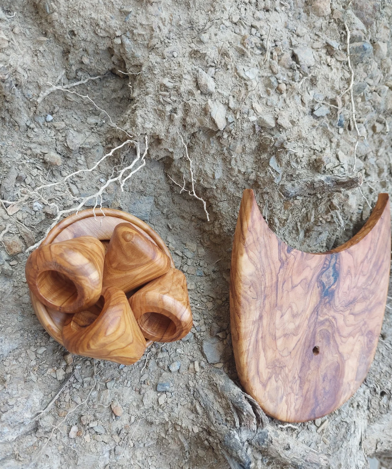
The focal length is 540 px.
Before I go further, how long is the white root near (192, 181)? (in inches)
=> 3 inches
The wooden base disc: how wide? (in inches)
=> 5 inches
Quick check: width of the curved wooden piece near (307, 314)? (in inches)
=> 5 inches
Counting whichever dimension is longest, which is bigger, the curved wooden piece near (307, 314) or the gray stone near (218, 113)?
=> the curved wooden piece
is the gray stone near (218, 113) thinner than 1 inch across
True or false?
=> true
